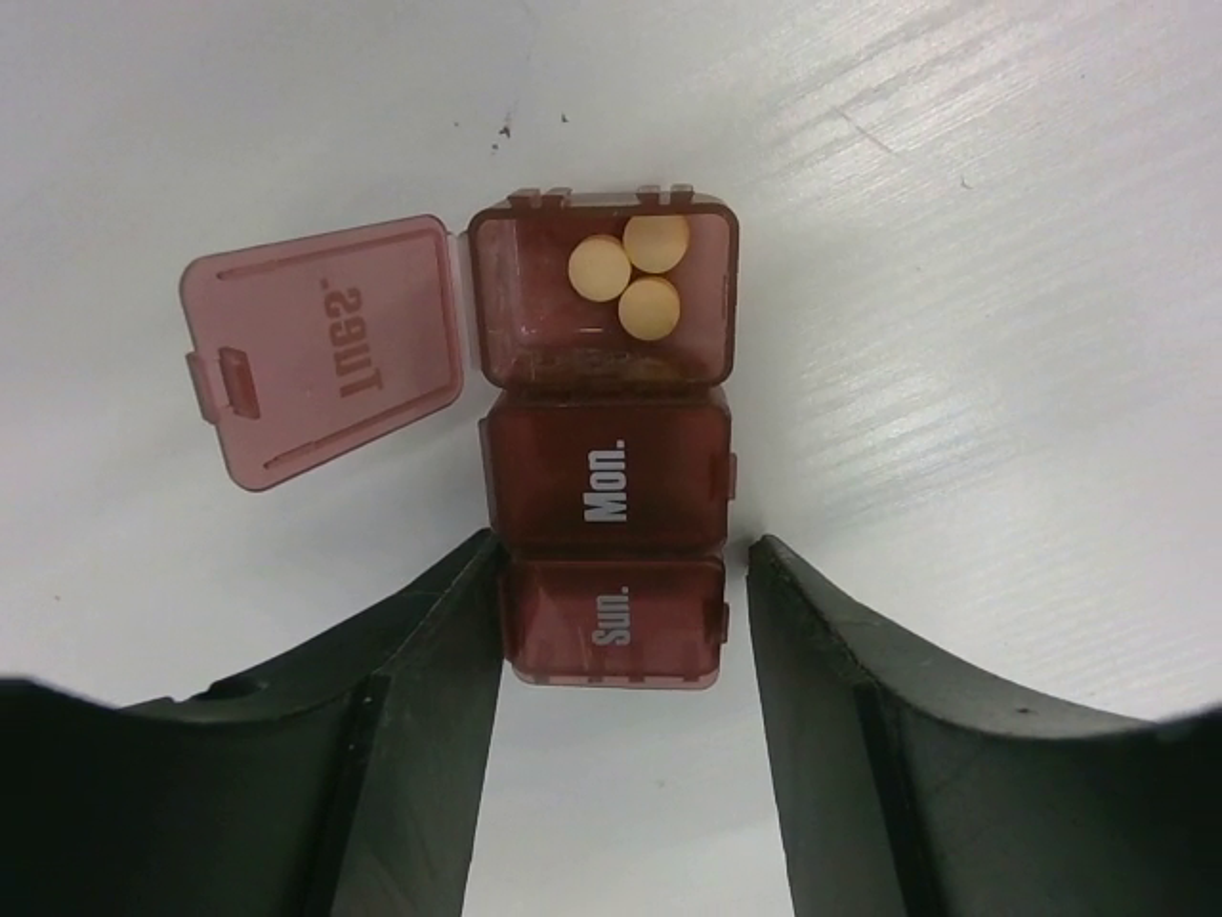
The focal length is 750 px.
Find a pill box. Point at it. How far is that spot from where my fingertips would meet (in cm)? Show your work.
Where the fingertips would meet: pixel (625, 556), depth ≈ 14.9 cm
Pill box: pixel (596, 621), depth ≈ 12.9 cm
Forward = object depth − fingertip depth = 12.9 − 14.9 = -2.0 cm
Right of the fingertips ≈ -0.5 cm
Down from the fingertips ≈ 0.9 cm
Distance = √(forward² + right² + down²) = √((-2.0)² + (-0.5)² + 0.9²) = 2.2 cm
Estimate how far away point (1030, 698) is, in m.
0.07
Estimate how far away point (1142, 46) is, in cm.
10.8
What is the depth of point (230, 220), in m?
0.13
